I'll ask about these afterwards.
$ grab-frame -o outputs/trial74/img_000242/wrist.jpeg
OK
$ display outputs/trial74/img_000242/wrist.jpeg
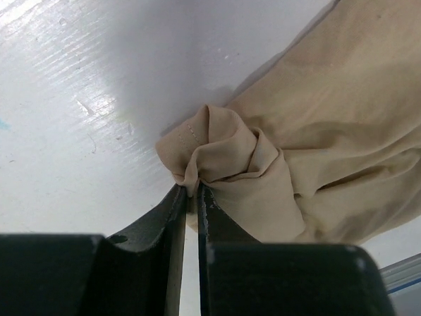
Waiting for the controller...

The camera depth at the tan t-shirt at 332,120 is 15.8 cm.
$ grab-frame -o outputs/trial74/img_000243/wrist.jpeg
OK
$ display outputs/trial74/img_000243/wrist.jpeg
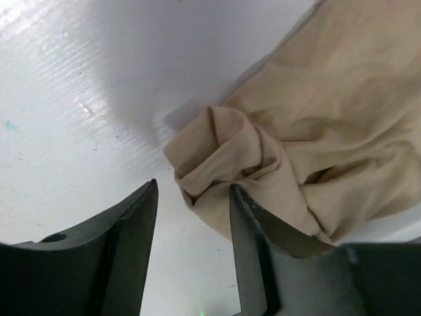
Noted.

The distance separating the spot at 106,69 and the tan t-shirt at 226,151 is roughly 7.3 cm.
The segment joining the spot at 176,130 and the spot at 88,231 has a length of 9.0 cm.
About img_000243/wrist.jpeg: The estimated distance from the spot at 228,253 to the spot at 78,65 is 20.9 cm.
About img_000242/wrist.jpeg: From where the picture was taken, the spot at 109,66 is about 11.9 cm away.
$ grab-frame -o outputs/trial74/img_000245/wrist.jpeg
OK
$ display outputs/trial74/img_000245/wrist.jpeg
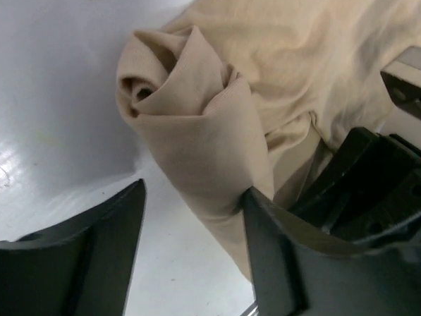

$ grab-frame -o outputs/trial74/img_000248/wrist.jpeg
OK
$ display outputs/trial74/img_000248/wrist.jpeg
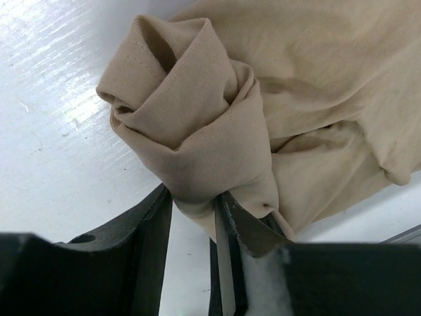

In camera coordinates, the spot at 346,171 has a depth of 21.1 cm.
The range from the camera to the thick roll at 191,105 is 11.8 cm.
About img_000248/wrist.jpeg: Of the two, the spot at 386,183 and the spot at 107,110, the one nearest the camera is the spot at 107,110.
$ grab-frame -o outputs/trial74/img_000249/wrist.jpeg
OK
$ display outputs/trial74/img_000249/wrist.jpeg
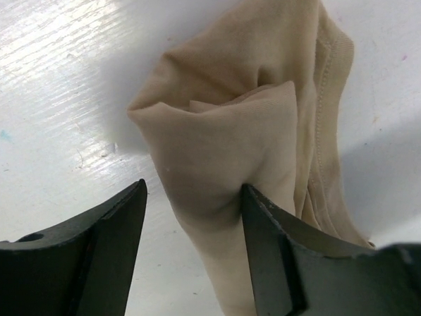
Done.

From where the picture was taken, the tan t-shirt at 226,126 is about 13.1 cm away.
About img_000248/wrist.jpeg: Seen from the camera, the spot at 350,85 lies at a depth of 15.3 cm.
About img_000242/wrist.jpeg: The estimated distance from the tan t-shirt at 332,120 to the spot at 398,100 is 3.7 cm.
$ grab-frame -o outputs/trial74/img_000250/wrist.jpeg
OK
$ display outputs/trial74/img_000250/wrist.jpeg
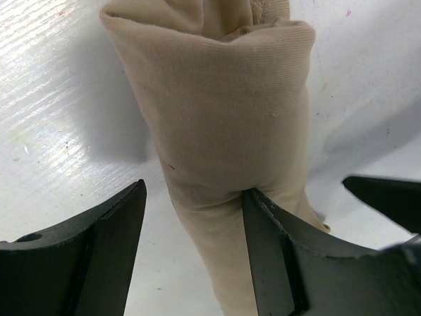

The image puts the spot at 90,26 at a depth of 11.9 cm.
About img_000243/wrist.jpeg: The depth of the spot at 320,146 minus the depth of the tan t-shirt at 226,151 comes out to 2.6 cm.
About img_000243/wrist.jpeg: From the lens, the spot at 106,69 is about 12.9 cm away.
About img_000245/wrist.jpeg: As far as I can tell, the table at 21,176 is 12.8 cm from the camera.
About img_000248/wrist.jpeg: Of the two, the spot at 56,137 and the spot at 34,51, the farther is the spot at 56,137.
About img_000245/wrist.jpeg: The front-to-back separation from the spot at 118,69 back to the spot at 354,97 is 13.8 cm.
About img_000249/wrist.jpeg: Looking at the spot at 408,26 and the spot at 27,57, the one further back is the spot at 408,26.
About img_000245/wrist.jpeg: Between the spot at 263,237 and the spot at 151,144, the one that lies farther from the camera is the spot at 151,144.
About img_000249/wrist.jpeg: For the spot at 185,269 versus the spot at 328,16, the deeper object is the spot at 185,269.
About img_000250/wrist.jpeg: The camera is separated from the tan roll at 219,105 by 11.5 cm.
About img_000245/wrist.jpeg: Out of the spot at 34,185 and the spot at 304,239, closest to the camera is the spot at 304,239.
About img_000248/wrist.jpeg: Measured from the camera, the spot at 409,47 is 15.1 cm away.
